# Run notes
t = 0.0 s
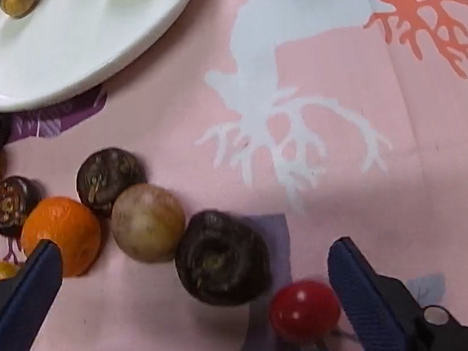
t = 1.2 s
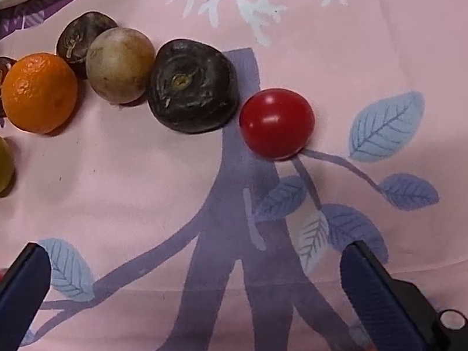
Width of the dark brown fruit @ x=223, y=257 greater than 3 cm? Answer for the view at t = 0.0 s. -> yes
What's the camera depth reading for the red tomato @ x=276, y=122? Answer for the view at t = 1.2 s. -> The red tomato @ x=276, y=122 sits about 14.8 cm away.
